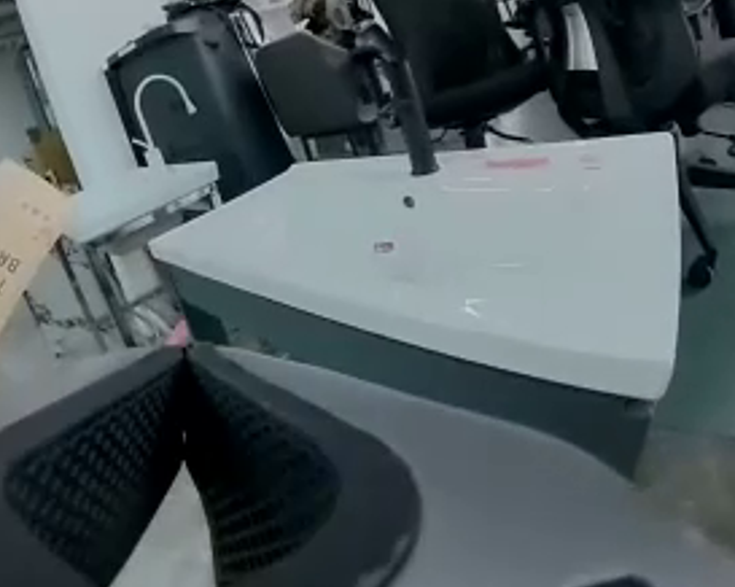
Of the surface at (146, 17) and the surface at (448, 39), the one in front from the camera's view is the surface at (448, 39).
The segment joining the surface at (211, 117) and the surface at (211, 39) has a length of 0.31 m.
From the viewpoint of this photo, the surface at (345, 265) is 0.47 m away.
Measured point to point, the surface at (146, 17) and the surface at (448, 39) are 1.88 m apart.
